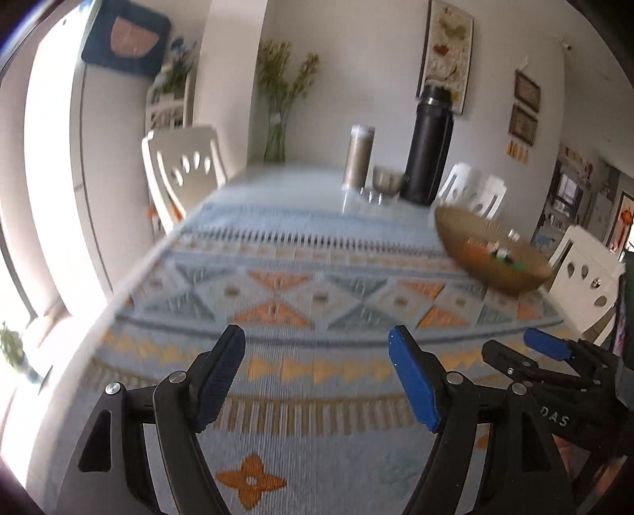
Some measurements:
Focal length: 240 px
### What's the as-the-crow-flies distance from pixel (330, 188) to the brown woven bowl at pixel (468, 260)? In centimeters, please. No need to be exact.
They're about 45 cm apart.

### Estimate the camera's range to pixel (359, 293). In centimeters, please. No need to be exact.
29 cm from the camera.

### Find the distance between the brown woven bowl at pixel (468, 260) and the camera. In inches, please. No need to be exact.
12 in, roughly.

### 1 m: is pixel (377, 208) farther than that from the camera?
No.

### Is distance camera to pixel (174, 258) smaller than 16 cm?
No.

